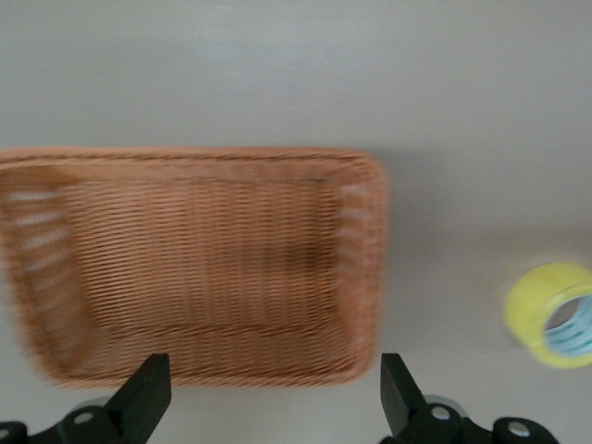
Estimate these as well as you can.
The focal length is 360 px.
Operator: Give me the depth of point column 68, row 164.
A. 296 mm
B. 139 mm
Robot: A
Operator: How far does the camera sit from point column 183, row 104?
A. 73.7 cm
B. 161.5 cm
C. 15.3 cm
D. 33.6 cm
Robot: D
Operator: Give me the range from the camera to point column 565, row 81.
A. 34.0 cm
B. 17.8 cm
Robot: A
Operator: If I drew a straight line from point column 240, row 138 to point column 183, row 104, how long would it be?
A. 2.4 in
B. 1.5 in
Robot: A
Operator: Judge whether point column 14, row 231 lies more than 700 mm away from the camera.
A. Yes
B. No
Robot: B
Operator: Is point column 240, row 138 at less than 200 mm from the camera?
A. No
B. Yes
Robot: A
